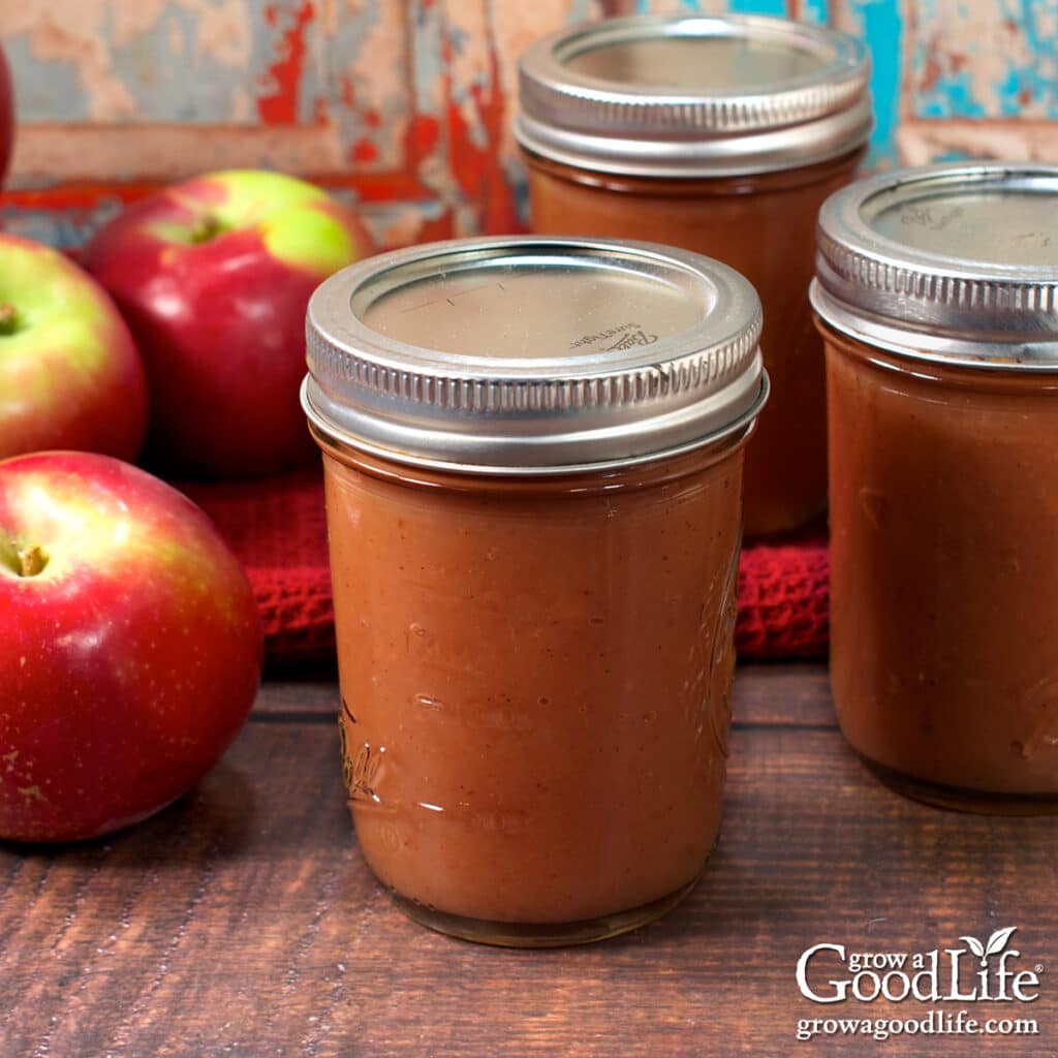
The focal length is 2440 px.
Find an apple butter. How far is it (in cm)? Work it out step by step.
Location: (535, 570)
Opposite edges: (530, 237), (535, 945)
Size in pixels = sqrt((535 - 530)^2 + (945 - 237)^2) = 708 px
Actual size: about 11.2 cm
Distance from the camera = focal length * actual size / size in pixels = 2440 * 11.2 / 708 = 38.6 cm
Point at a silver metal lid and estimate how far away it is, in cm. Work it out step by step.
Location: (533, 353)
Opposite edges: (308, 356), (758, 350)
Size in pixels = sqrt((758 - 308)^2 + (356 - 350)^2) = 450 px
Actual size: about 6.9 cm
Distance from the camera = focal length * actual size / size in pixels = 2440 * 6.9 / 450 = 37.4 cm
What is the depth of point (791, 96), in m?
0.465
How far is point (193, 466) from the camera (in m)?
0.539
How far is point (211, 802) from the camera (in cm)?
44.1
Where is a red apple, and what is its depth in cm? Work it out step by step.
Location: (225, 312)
Opposite edges: (217, 475), (234, 170)
Size in pixels = sqrt((234 - 217)^2 + (475 - 170)^2) = 305 px
Actual size: about 6.5 cm
Distance from the camera = focal length * actual size / size in pixels = 2440 * 6.5 / 305 = 52.0 cm
